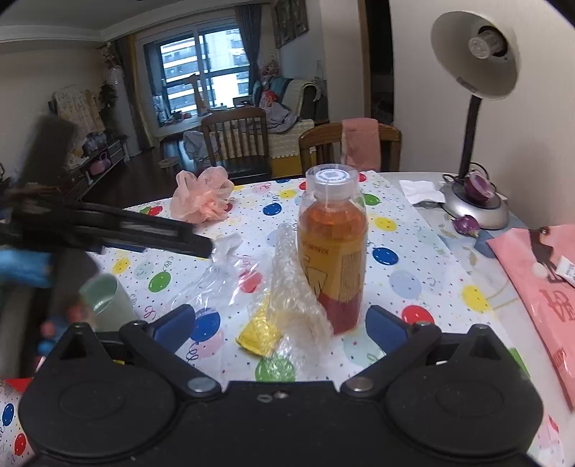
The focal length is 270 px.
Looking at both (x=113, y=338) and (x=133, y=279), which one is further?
(x=133, y=279)

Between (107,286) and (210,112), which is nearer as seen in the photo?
(107,286)

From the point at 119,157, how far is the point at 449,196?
15.113 ft

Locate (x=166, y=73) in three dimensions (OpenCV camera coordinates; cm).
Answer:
(-216.0, -322.6, 391.4)

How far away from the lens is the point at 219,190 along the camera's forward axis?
1.704 ft

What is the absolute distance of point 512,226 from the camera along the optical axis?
1.376 ft

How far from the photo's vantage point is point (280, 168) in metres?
1.958

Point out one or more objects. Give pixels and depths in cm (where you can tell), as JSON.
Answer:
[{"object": "white cap", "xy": [333, 177], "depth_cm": 21.0}, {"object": "pink printed plastic bag", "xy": [539, 287]}, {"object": "bench", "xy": [424, 259], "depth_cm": 38.3}]

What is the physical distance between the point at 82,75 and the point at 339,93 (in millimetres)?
3945

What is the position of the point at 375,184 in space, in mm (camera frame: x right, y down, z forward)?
(217, -145, 593)

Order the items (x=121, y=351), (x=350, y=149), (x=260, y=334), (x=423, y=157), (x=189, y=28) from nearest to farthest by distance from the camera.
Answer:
1. (x=121, y=351)
2. (x=260, y=334)
3. (x=423, y=157)
4. (x=350, y=149)
5. (x=189, y=28)

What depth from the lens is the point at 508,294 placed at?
0.966 feet

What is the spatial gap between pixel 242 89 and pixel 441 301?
5108 mm

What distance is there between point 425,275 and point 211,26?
520.5 cm

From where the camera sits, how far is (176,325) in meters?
0.108

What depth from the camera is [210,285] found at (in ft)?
1.276

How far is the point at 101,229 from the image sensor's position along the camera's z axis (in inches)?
6.34

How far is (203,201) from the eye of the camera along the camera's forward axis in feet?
1.596
